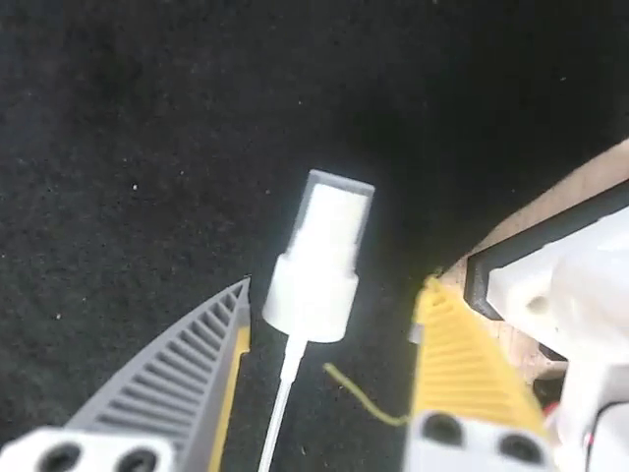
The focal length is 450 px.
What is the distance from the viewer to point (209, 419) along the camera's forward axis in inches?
3.46

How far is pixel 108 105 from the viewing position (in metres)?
0.132

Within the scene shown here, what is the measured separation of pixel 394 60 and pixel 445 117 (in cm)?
2.1

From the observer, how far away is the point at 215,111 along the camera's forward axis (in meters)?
0.130

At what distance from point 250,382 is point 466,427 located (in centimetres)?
8.2

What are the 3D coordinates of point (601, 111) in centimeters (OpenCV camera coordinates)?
(8.1, -3.2, 12.1)

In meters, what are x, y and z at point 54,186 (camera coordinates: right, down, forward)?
(-0.077, -0.014, 0.138)

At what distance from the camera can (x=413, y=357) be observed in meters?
0.138

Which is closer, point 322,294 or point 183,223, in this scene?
point 322,294

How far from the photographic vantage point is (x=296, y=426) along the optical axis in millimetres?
146

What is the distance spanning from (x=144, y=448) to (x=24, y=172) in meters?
0.105

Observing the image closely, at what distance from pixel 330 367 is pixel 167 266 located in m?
0.060

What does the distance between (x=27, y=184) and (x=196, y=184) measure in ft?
0.176

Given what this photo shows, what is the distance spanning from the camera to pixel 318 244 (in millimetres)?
108

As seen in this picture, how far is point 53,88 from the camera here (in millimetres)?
132

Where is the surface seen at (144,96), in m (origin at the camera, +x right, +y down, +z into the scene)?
(-0.046, -0.039, 0.131)

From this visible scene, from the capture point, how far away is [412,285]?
0.441 feet

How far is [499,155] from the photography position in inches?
4.94

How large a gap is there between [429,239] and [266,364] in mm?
64
